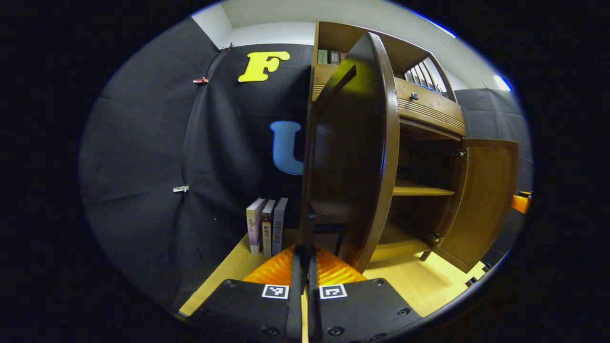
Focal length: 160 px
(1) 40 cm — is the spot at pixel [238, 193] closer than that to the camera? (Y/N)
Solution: N
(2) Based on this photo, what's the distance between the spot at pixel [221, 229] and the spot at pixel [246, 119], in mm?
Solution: 793
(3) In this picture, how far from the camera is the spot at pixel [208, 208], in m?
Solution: 0.785
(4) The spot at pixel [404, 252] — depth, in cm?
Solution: 43.3
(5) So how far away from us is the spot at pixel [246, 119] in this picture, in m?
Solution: 0.735
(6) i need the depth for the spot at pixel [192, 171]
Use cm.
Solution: 70.7
